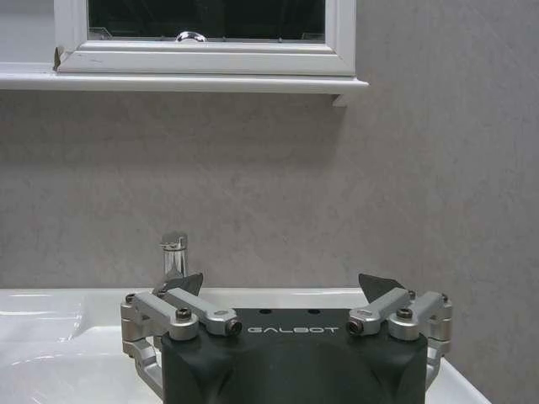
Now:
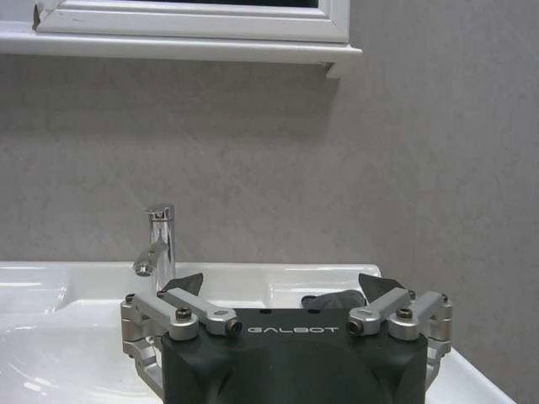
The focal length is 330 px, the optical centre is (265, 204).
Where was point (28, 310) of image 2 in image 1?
[45, 339]
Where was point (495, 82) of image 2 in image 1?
[499, 106]
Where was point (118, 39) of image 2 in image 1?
[133, 77]
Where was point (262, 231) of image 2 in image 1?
[272, 256]
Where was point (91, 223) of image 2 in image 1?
[105, 250]
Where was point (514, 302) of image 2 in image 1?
[526, 323]
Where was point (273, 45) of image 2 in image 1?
[282, 80]
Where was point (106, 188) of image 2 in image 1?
[120, 217]
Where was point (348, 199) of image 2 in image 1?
[356, 223]
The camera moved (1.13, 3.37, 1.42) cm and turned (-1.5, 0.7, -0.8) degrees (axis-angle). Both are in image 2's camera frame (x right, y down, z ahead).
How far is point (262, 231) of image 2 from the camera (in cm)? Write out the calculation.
In image 1: (272, 256)
Lens distortion: small
Without the rotation = (272, 256) rotated by (1.5, -0.7, 0.8) degrees = (267, 247)
Shift in y = 247 - 231 = 16 px
Pixels from centre = 247 - 204 = 43 px
Depth = (focal length · move down - pixels from centre · move ahead) / shift = (330 · 3.37 - 43 · 1.42) / 16 = (1112.1 - 61.06) / 16 = 1051.04 / 16 = 65.7 cm
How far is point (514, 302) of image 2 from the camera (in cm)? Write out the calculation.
In image 1: (526, 323)
Lens distortion: small
Without the rotation = (526, 323) rotated by (1.5, -0.7, 0.8) degrees = (516, 316)
Shift in y = 316 - 302 = 14 px
Pixels from centre = 316 - 204 = 112 px
Depth = (focal length · move down - pixels from centre · move ahead) / shift = (330 · 3.37 - 112 · 1.42) / 14 = (1112.1 - 159.04) / 14 = 953.06 / 14 = 68.1 cm
